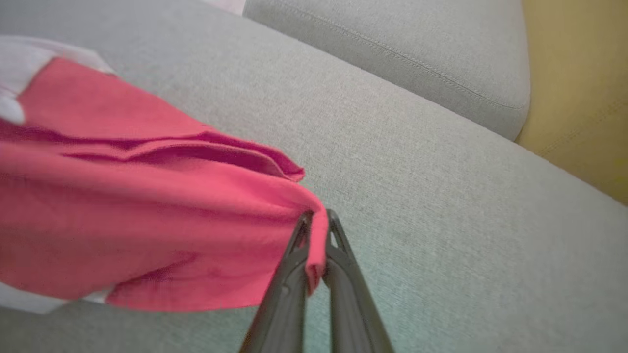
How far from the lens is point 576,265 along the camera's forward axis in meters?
0.219

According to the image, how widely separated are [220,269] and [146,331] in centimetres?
5.4

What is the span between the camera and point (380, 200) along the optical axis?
8.35 inches

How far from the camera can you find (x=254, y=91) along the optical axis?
24.4 centimetres

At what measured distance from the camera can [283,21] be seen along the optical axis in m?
0.429

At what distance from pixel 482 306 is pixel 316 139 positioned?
0.188 metres

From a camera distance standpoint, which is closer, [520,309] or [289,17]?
[520,309]

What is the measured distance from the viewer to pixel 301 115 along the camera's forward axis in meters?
0.240

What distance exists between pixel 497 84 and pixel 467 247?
0.333 meters

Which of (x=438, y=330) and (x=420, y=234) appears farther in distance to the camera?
(x=420, y=234)

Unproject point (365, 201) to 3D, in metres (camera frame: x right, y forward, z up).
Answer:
(0.044, 0.208, -0.021)

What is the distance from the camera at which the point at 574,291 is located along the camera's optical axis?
0.674 ft

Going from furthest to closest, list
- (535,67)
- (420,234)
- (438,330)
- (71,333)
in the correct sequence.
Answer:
(535,67), (420,234), (438,330), (71,333)

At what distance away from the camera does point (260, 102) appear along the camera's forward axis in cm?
23.9

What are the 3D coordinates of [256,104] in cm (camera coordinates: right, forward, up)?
(-5.6, 23.7, 7.0)

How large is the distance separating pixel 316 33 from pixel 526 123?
1.261 ft

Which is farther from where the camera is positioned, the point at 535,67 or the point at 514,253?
the point at 535,67

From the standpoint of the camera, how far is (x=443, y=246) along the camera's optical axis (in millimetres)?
201

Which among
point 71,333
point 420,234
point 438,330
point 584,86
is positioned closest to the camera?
point 71,333

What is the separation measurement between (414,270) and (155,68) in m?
0.287

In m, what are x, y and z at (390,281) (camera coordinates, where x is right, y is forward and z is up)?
(0.055, 0.174, -0.075)

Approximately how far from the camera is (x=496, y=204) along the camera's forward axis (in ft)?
0.768

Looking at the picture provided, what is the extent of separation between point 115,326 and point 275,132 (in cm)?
17.3
